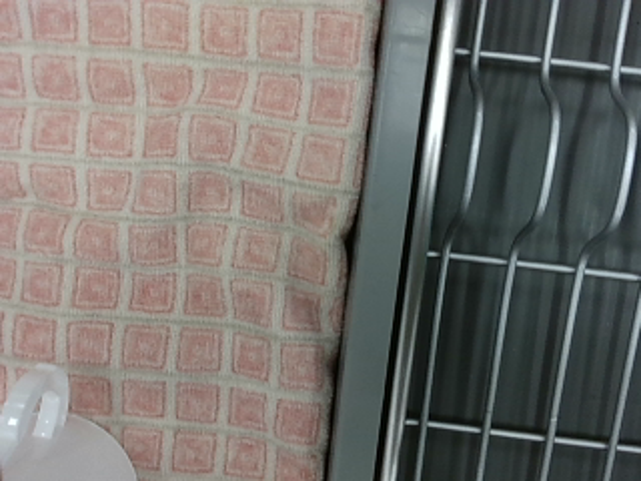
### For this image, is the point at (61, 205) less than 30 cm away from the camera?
yep

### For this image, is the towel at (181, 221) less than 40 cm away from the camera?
yep

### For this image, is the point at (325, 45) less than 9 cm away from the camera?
nope

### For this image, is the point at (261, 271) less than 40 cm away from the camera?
yep

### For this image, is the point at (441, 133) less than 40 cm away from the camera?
yep

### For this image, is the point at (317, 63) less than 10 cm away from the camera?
nope

